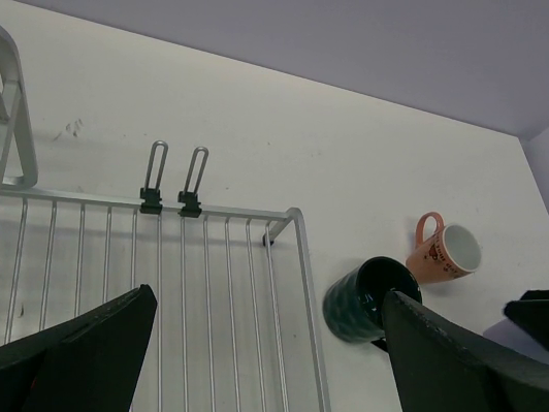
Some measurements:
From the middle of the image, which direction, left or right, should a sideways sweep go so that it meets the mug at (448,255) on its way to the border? right
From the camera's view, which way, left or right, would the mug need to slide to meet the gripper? left
